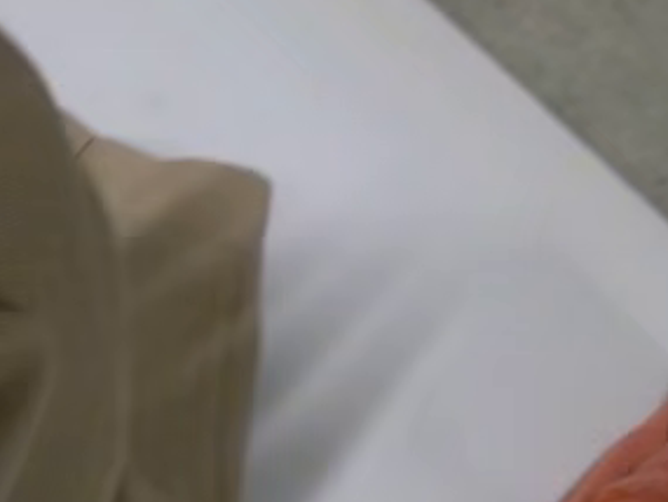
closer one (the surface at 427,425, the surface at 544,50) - The surface at 427,425
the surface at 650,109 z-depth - 630 millimeters
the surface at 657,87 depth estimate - 623 millimeters
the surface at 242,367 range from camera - 288 millimeters
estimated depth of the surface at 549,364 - 411 millimeters
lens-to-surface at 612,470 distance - 359 millimeters
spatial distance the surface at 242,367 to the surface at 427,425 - 80 millimeters
